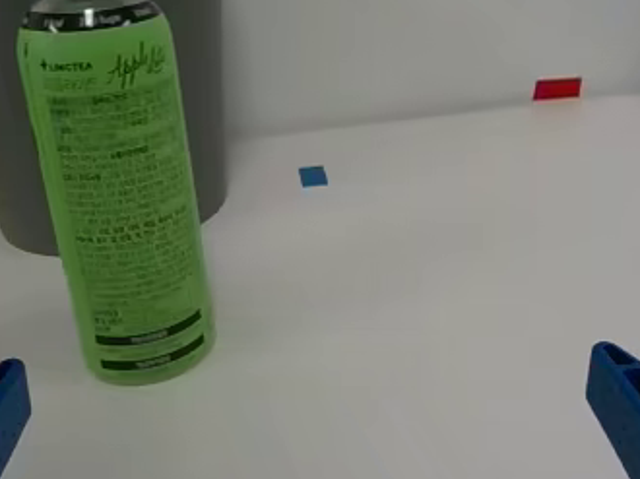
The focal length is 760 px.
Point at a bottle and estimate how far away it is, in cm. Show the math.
Position in the image: (99, 80)
Opposite edges: (40, 153), (185, 129)
Apparent size = sqrt((185 - 40)**2 + (153 - 129)**2) = 147 px
True size ~ 6.0 cm
Distance from the camera = focal length * true size / apparent size = 760 * 6.0 / 147 = 31.0 cm
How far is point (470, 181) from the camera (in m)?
0.534
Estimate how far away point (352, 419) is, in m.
0.314
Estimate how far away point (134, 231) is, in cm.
31.6
